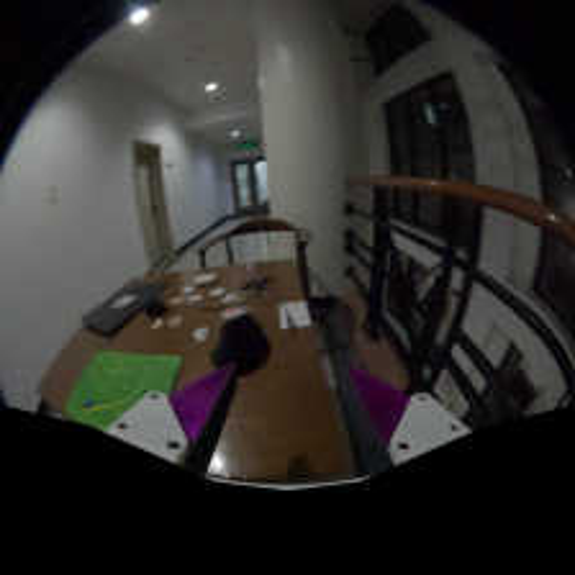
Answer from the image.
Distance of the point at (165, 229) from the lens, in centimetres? Roughly 364.5 cm.
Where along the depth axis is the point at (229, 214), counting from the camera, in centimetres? Roughly 687.3 cm.
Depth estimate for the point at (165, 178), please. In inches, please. Roughly 132.8 in.
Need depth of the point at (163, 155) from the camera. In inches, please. Roughly 124.8 in.
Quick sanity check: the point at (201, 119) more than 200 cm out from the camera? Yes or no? Yes.
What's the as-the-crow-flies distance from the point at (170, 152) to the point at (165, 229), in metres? Roughly 1.639 m.
